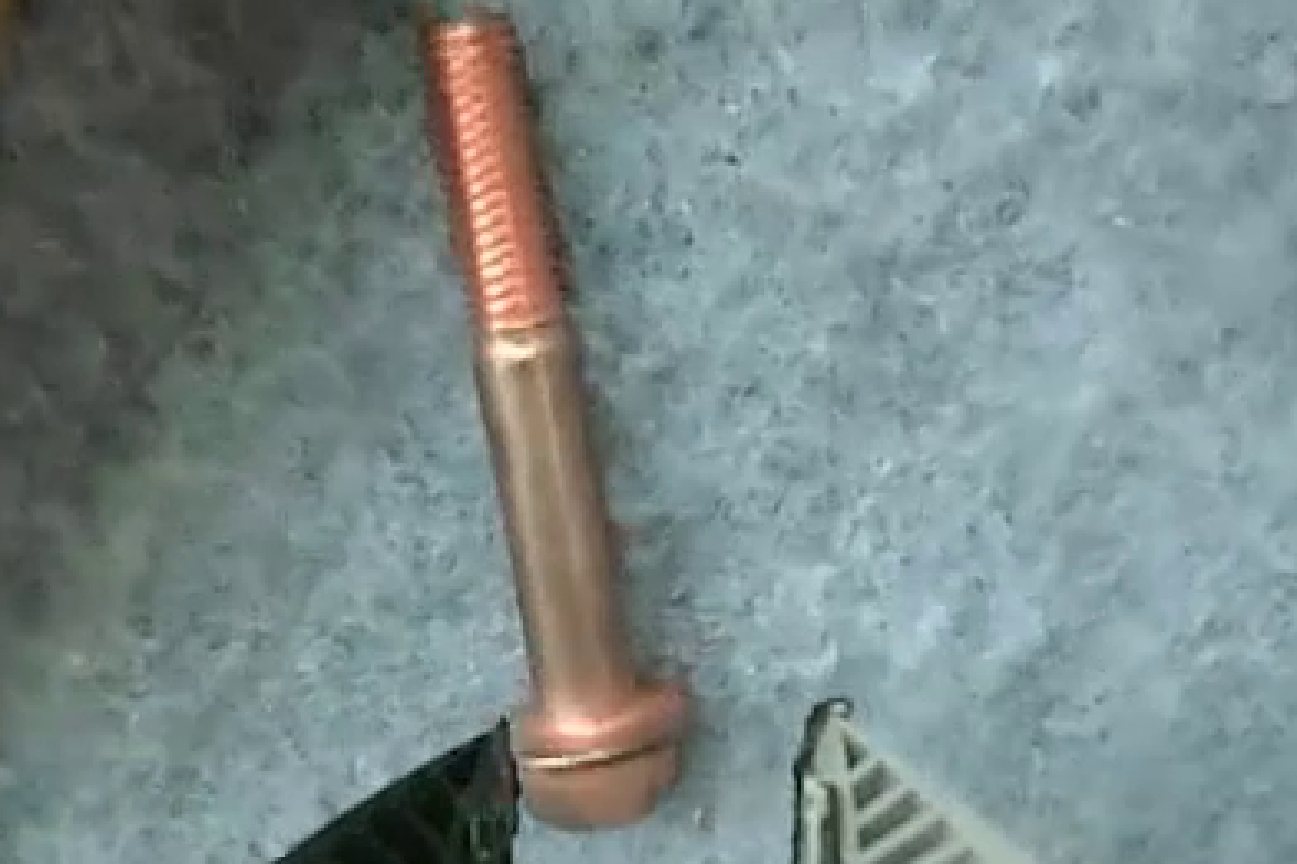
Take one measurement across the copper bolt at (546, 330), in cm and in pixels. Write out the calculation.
Actual span ≈ 7.5 cm
Endpoints: (505, 20), (612, 821)
Span in the image = √((612 - 505)² + (821 - 20)²) = 808 px
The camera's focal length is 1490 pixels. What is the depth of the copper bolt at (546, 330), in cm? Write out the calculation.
Distance from the camera = focal length · actual span / span in the image = 1490 · 7.5 / 808 = 13.8 cm
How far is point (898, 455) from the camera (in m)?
0.143
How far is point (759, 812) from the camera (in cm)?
15.5
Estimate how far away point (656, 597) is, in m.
0.149
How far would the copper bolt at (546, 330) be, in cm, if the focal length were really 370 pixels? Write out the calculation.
Distance from the camera = focal length · actual span / span in the image = 370 · 7.5 / 808 = 3.4 cm
